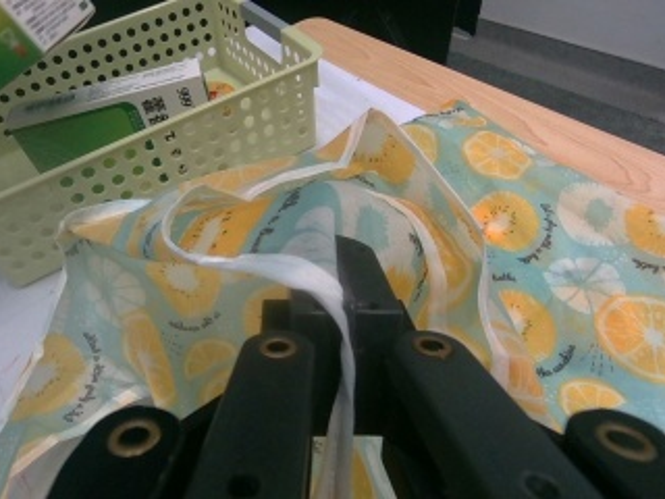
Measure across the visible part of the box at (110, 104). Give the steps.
Physical size ≈ 13.8 cm
Edges: (21, 143), (201, 66)
Apparent size = √((201 - 21)² + (143 - 66)²) = 196 px
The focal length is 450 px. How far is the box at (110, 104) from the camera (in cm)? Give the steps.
Depth = focal length · physical size / apparent size = 450 · 13.8 / 196 = 31.7 cm
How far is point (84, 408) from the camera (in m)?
0.241
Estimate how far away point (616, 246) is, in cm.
27.2
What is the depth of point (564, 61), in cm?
153.5
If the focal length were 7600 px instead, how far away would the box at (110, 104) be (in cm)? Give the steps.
Depth = focal length · physical size / apparent size = 7600 · 13.8 / 196 = 535.1 cm
